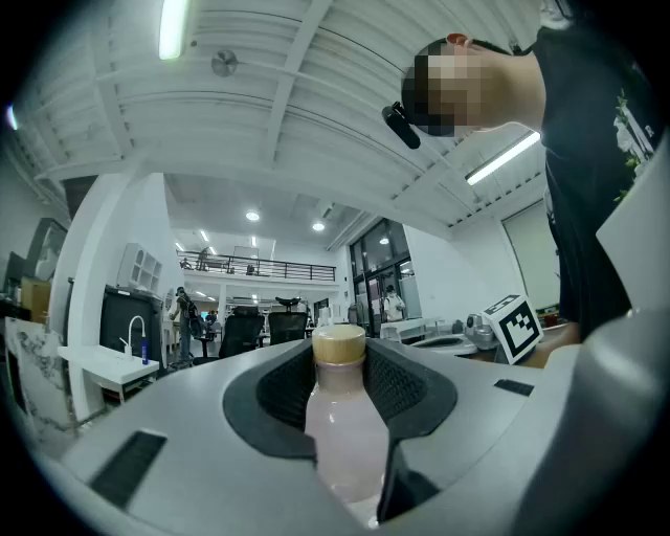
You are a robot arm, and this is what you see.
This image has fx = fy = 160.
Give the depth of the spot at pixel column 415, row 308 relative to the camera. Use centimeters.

It's 439.2cm away.

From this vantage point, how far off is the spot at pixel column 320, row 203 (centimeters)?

It's 602.2cm away.

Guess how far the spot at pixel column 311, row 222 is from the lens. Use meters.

I'd estimate 7.306m.

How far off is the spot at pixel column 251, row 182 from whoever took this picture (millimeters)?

It's 1572mm away.

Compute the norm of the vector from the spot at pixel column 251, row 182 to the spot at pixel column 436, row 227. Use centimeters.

Around 331.3cm.

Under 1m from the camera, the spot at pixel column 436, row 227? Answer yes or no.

No

